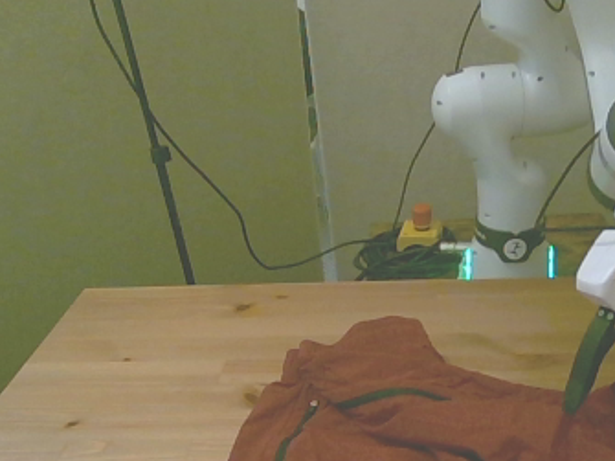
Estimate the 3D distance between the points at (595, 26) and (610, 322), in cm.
34.5
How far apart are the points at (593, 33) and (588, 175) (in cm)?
15.0
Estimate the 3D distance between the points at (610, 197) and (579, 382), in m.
0.234
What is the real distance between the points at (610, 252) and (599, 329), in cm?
7.2
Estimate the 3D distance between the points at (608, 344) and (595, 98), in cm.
30.6
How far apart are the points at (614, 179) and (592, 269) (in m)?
0.139
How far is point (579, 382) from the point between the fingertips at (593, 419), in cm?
5.5
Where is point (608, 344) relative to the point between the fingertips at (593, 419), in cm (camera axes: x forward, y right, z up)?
-3.6, 0.4, 7.3
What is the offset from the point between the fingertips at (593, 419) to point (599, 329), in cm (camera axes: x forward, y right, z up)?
-3.6, -0.5, 8.7
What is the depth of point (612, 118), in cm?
67.1
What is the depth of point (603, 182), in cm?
75.2
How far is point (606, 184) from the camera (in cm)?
74.7
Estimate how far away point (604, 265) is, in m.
0.625
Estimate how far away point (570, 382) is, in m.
0.664
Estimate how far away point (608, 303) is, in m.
0.646
